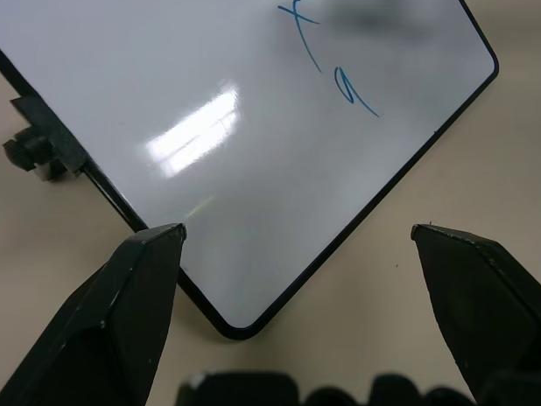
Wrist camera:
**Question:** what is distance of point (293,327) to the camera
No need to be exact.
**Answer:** 16 centimetres

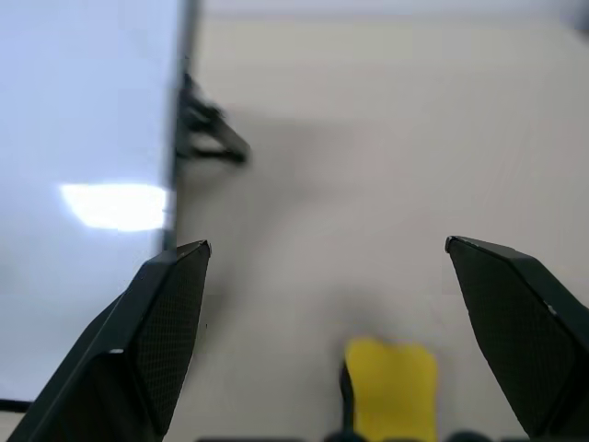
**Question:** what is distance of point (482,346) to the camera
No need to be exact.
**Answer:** 9 centimetres

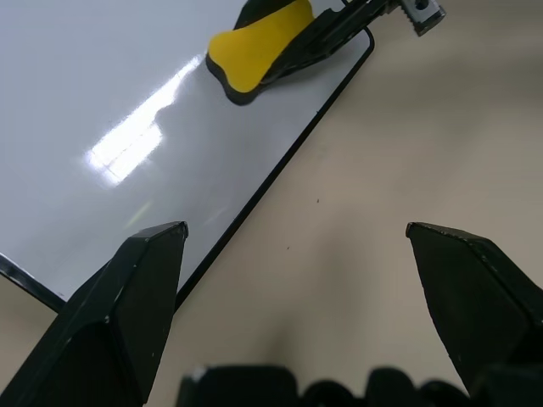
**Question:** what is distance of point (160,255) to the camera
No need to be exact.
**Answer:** 8 centimetres

